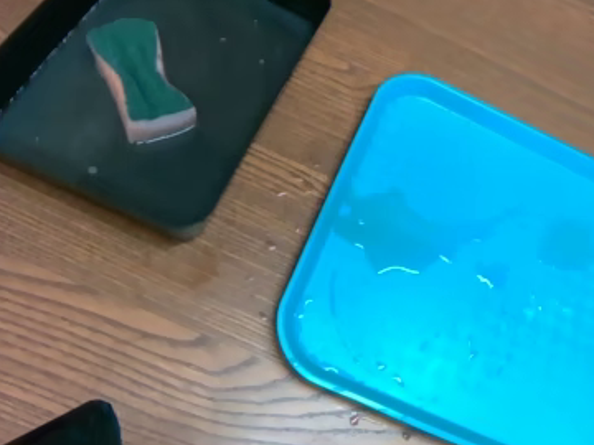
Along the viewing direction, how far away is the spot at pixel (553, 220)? 47.1cm.
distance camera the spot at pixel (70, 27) 46.9cm.
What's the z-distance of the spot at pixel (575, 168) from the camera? 49.5cm.
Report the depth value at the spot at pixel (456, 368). 40.3cm.
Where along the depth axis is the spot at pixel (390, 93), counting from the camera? 48.9cm.
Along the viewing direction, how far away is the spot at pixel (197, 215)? 42.5cm.
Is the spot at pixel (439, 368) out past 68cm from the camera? No.
